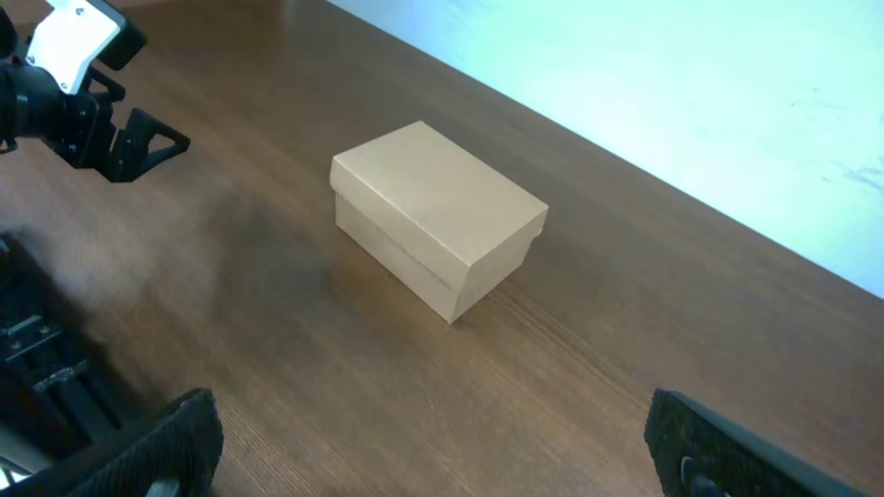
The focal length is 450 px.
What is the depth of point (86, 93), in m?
0.362
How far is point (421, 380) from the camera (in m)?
0.434
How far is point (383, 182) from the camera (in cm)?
46.2
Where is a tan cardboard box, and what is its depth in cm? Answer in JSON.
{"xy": [444, 220], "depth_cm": 43.9}
